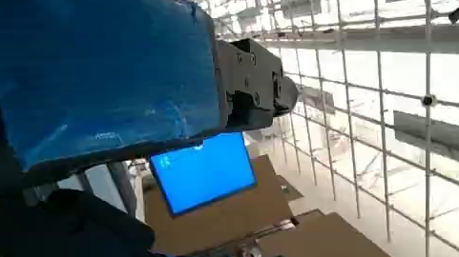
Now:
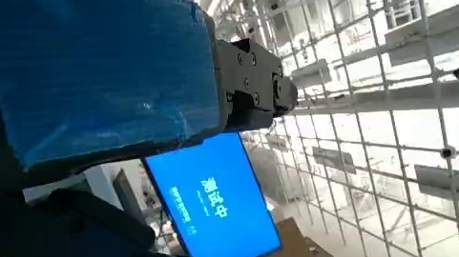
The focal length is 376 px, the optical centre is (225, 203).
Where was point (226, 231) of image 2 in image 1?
[202, 169]
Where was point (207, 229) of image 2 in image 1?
[181, 162]
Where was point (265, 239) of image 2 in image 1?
[240, 176]
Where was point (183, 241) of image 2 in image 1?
[156, 172]
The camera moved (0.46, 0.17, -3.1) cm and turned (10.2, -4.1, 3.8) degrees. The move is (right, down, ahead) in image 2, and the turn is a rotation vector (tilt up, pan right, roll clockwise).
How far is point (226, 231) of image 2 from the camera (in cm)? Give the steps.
In image 1: (202, 169)
Lens distortion: small
Without the rotation = (202, 169) rotated by (-10.2, 4.1, -3.8) degrees = (229, 237)
Parallax in y = 237 - 231 = 6 px, too small to triangulate
Depth ≈ 138.0 cm
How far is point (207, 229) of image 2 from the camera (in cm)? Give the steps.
In image 1: (181, 162)
Lens distortion: small
Without the rotation = (181, 162) rotated by (-10.2, 4.1, -3.8) degrees = (208, 231)
Parallax in y = 231 - 229 = 2 px, too small to triangulate
Depth ≈ 136.0 cm
